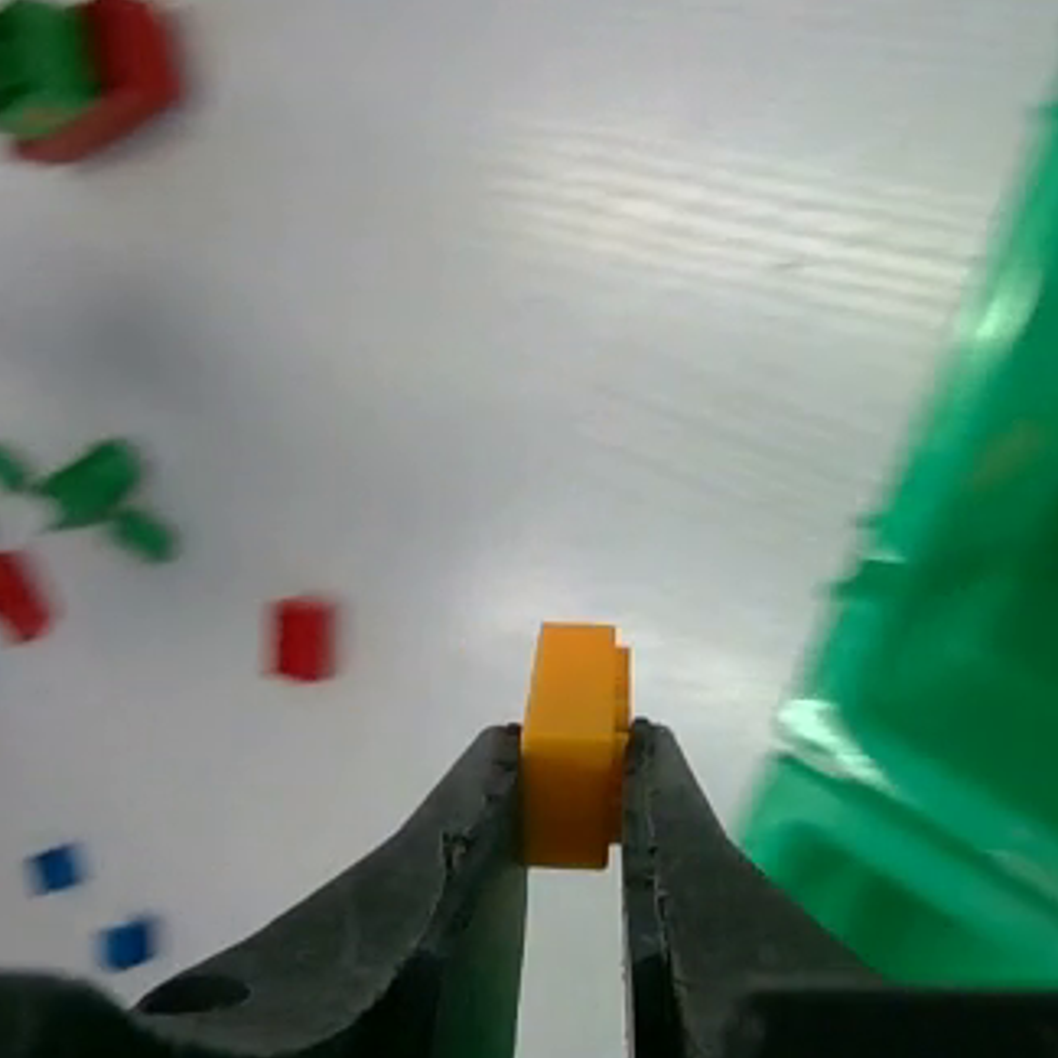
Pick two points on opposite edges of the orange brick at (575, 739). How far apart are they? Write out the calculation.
Actual size ~ 3.0 cm
Opposite edges: (566, 866), (584, 622)
Apparent size = sqrt((584 - 566)**2 + (866 - 622)**2) = 245 px
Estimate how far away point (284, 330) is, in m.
0.392
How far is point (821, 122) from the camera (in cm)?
29.9
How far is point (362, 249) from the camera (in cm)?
37.3
